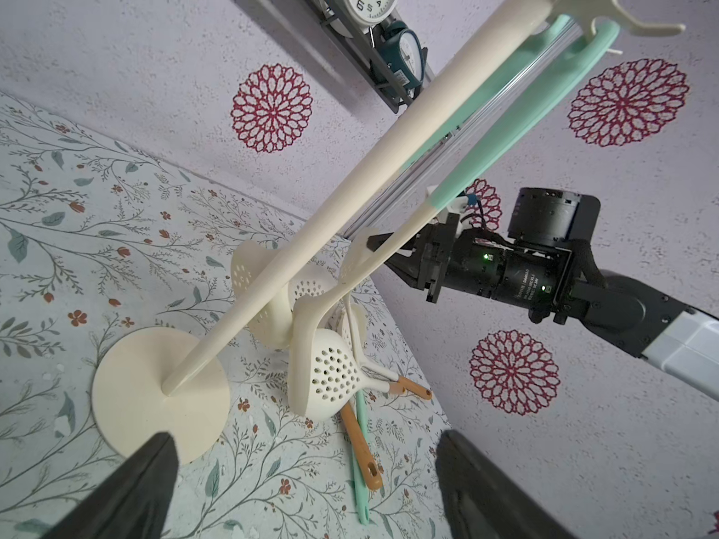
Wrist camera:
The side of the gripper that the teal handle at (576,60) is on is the right.
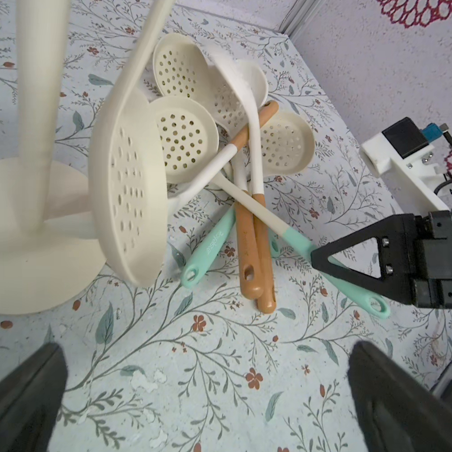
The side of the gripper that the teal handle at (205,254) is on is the left.
